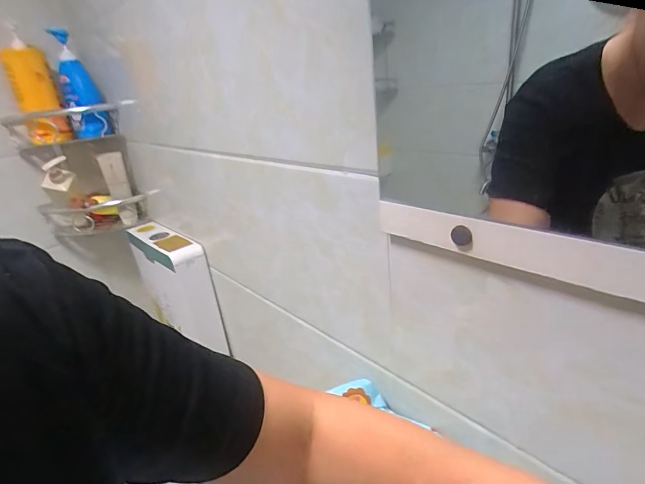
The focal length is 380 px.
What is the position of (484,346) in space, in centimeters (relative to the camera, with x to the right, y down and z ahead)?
(18.0, 11.6, 42.7)

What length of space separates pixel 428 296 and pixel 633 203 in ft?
1.47

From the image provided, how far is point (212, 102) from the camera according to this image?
0.70 m

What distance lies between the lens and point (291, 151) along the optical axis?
59.3cm

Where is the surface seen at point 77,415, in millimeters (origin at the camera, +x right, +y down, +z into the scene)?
(-118, 83, 185)

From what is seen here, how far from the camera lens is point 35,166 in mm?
1215

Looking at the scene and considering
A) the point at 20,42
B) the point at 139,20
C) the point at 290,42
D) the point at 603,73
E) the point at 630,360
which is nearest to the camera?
the point at 630,360

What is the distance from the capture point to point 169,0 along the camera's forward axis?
0.67 meters

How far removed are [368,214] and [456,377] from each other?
0.762ft

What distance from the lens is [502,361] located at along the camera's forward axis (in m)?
0.42

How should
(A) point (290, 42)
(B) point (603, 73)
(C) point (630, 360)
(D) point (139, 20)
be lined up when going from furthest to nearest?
(D) point (139, 20), (B) point (603, 73), (A) point (290, 42), (C) point (630, 360)

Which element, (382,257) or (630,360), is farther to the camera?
(382,257)

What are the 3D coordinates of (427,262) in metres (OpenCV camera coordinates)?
(0.118, 0.023, 0.430)

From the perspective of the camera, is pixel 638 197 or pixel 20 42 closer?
pixel 638 197

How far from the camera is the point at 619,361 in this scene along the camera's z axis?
32.3cm

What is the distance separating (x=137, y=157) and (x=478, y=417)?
1.13 m

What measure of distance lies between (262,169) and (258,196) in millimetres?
72

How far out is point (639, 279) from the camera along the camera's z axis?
0.28 m

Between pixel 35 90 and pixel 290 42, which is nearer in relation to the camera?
pixel 290 42

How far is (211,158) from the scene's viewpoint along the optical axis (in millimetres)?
770

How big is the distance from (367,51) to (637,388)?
36.1 cm

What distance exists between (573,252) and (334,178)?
27.9cm

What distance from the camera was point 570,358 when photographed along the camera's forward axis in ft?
1.17
